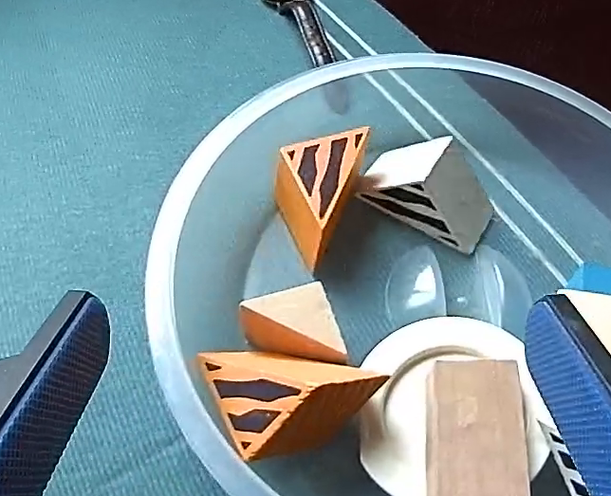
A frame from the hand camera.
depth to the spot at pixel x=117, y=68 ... 29.5 cm
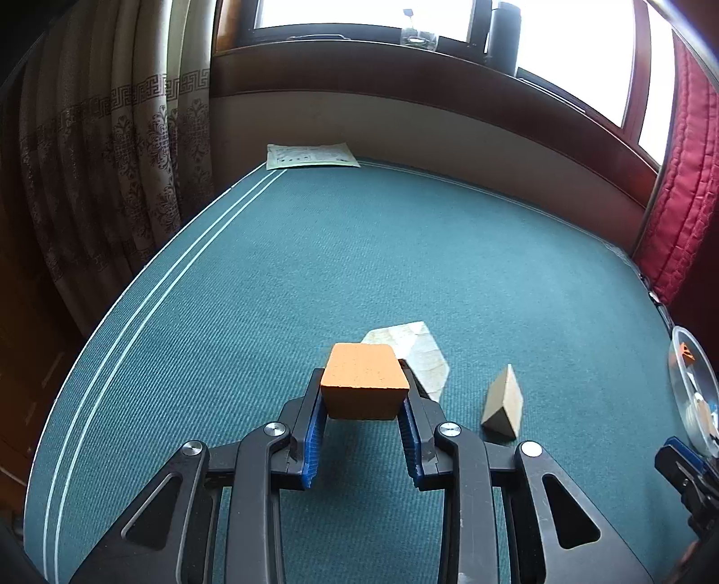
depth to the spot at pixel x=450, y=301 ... 21.2 cm
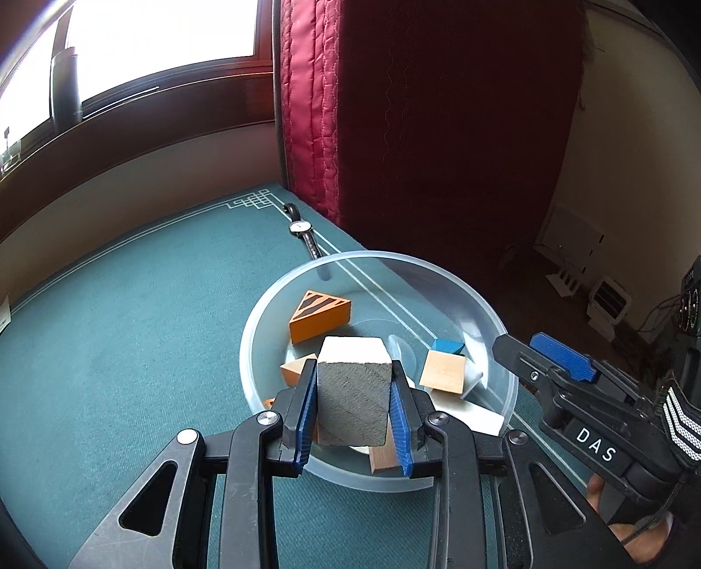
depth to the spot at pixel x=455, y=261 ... 65.2 cm
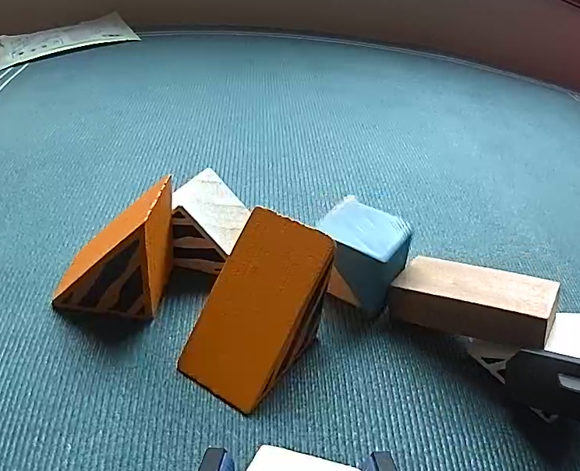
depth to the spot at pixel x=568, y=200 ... 28.8 cm
